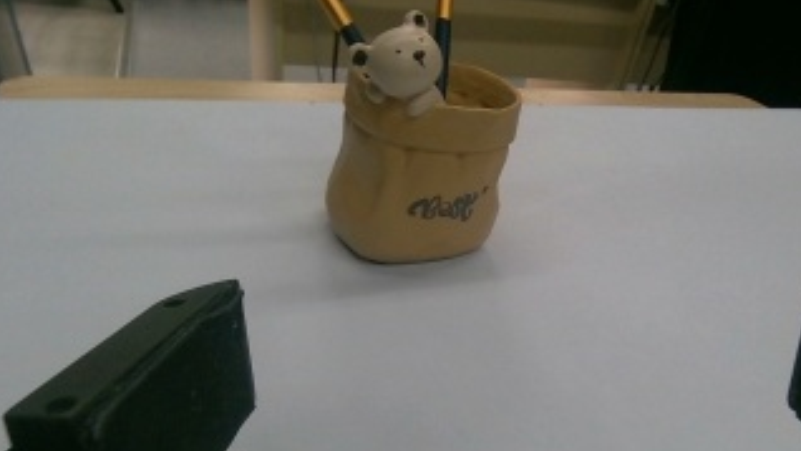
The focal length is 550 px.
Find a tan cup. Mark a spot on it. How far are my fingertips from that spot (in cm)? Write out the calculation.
Where the fingertips would meet: pixel (511, 301), depth ≈ 11.2 cm
Tan cup: pixel (414, 200), depth ≈ 23.6 cm
Ahead = object depth - fingertip depth = 23.6 - 11.2 = 12.4 cm
Right of the fingertips ≈ -3.1 cm
Down from the fingertips ≈ -4.1 cm
Total distance = √(ahead² + right² + down²) = √(12.4² + (-3.1)² + (-4.1)²) = 13.4 cm
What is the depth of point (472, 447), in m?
0.187
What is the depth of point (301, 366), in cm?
20.2
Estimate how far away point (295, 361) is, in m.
0.203
